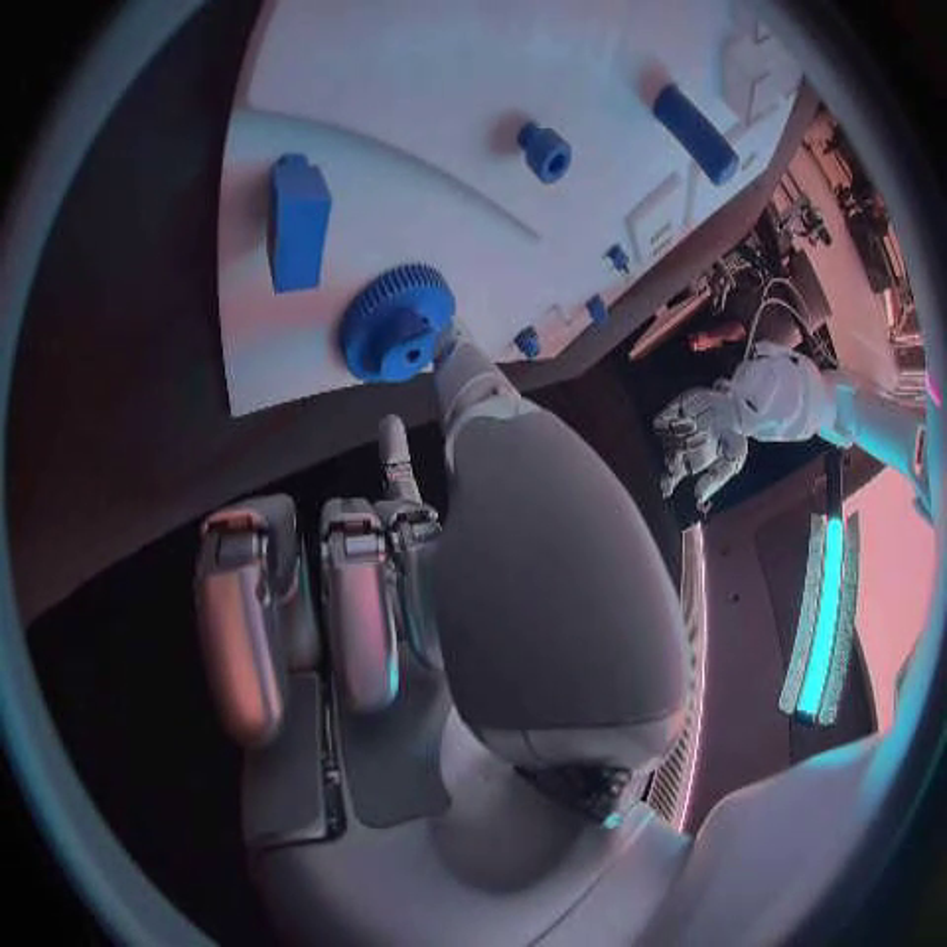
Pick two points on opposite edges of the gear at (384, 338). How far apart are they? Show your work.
True size ≈ 5.7 cm
Edges: (351, 372), (443, 280)
Size in pixels = √((443 - 351)² + (372 - 280)²) = 130 px
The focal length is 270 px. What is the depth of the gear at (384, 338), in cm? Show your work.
Distance = focal length · true size / size in pixels = 270 · 5.7 / 130 = 11.8 cm
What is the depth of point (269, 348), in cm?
9.1
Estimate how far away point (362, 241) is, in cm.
7.9
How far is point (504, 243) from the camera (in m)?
0.12
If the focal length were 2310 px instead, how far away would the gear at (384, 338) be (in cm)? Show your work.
Distance = focal length · true size / size in pixels = 2310 · 5.7 / 130 = 101.3 cm
